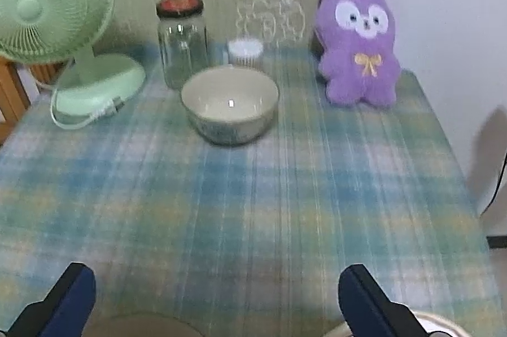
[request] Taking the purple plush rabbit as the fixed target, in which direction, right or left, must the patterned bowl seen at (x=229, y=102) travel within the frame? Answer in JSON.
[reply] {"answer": "right"}
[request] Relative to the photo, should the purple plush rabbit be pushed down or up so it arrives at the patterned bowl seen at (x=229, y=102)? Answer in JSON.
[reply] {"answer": "down"}
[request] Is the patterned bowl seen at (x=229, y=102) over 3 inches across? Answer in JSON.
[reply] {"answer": true}
